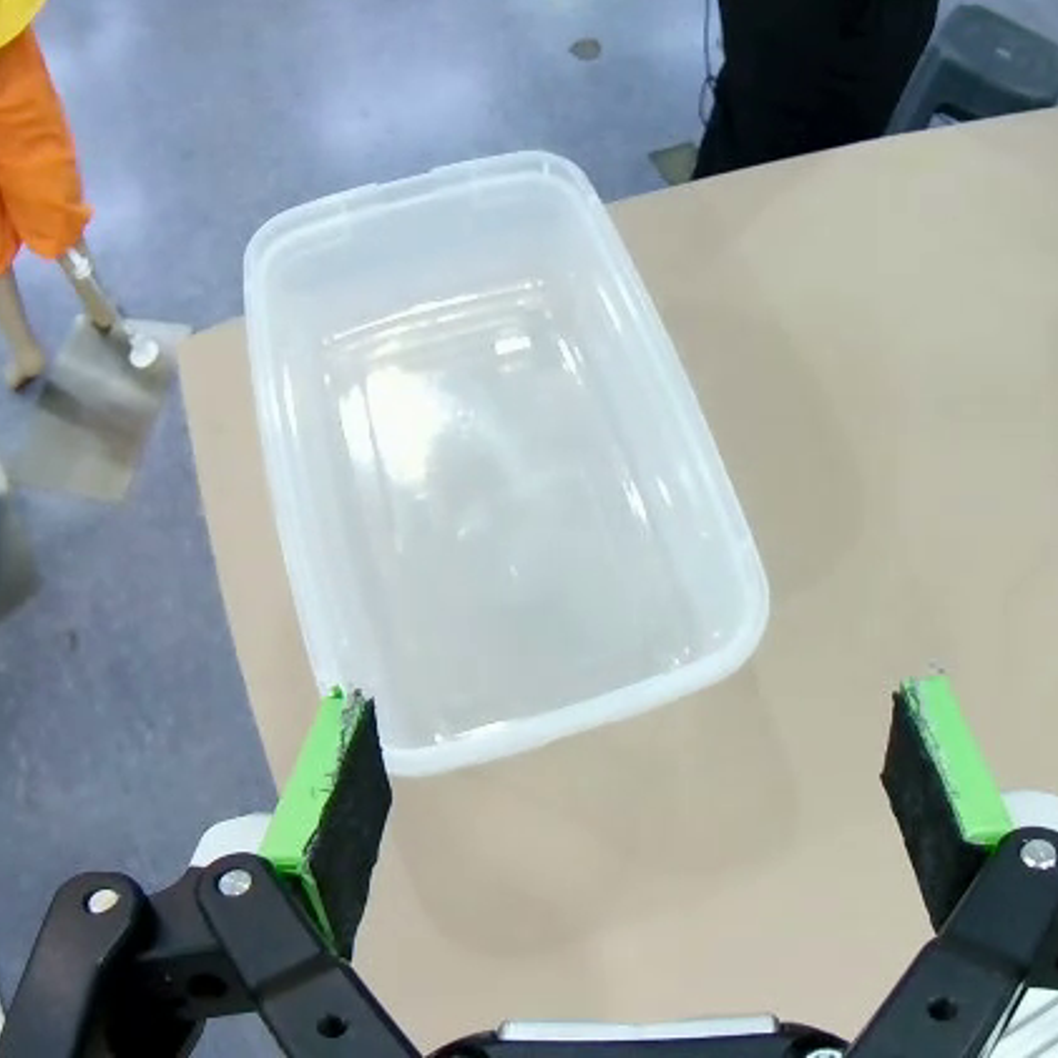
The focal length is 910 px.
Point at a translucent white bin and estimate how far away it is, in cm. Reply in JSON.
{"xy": [523, 561], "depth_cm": 52.8}
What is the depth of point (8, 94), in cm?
106.8
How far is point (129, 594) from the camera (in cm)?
139.1
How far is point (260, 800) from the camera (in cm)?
126.4
